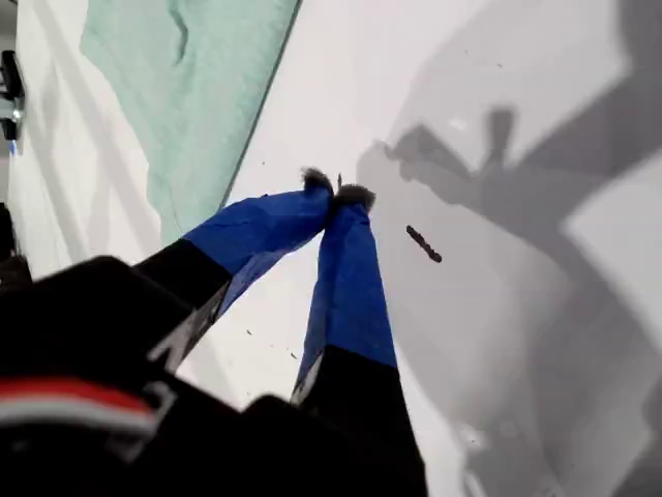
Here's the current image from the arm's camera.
Q1. distance from camera to point [389, 191]? Report lengths in centimetres. Roughly is fine. Say it as you would aloud.
A1. sixteen centimetres

Q2. does the shirt at [191, 93] exceed 10 centimetres in distance from the camera
Write 1 for yes and 0 for no.
A2. 1

Q3. distance from point [148, 100] to the shirt at [191, 93]? Report lengths in centimetres. Roughly is fine. Say it as you would aloud.
A3. six centimetres

Q4. Say the depth of point [509, 132]. Report lengths in centimetres. Roughly is fine. Say it as you would aloud.
A4. thirteen centimetres

Q5. From this vantage point, how far off is point [148, 100]? Report lengths in centimetres. Roughly is fine. Say it as you would aloud.
A5. twenty-seven centimetres

Q6. What's the distance to point [553, 159] from the camera position? Report lengths in centimetres. Roughly is fine. Say it as you would aloud.
A6. twelve centimetres

